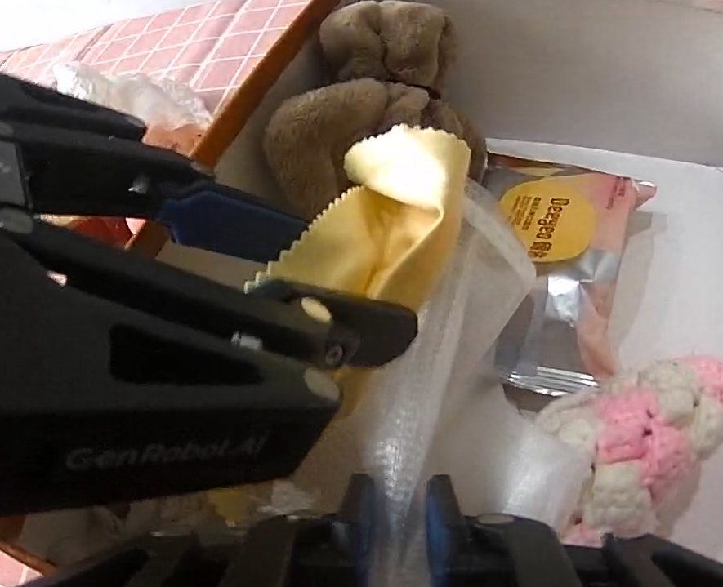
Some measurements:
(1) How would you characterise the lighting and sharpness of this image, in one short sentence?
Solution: The scene is brightly lit, but the image is somewhat soft.
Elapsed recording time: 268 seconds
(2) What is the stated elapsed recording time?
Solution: 268 seconds
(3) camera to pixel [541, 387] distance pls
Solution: 0.22 m
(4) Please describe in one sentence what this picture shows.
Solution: A black gripper holds a yellow cloth with zigzag edges above a white surface on which there are a plush brown item, a shiny packet, clear plastic wrap and a pink and white knitted item.
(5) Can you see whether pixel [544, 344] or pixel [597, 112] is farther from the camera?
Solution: Pixel [597, 112]
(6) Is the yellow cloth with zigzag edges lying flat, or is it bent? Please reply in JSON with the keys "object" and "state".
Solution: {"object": "yellow cloth", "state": "bent"}
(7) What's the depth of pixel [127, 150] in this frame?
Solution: 0.16 m
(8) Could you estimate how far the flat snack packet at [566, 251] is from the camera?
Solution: 0.24 m
